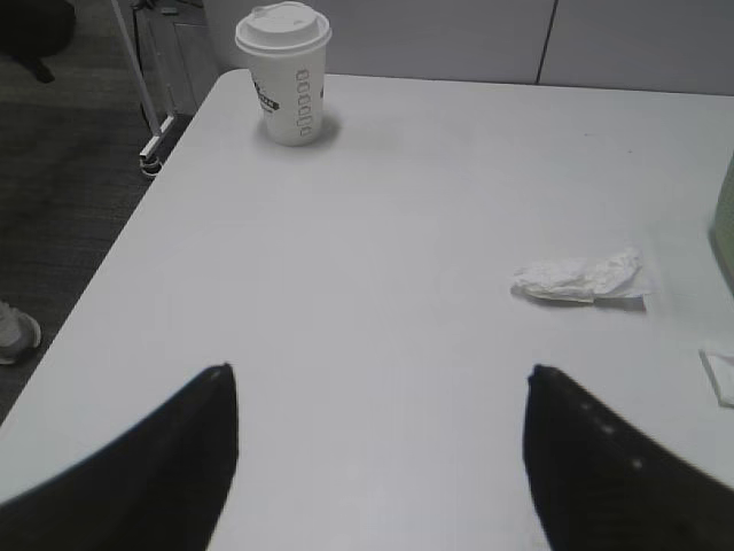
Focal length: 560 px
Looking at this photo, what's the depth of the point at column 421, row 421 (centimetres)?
Approx. 37.9 cm
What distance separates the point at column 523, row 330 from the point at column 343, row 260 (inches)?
Approx. 6.3 in
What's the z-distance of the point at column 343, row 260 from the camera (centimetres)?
Approx. 48.3 cm
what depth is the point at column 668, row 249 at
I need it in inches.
Approx. 19.4 in
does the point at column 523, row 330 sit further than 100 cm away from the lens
No
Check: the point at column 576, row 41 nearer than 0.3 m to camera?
No
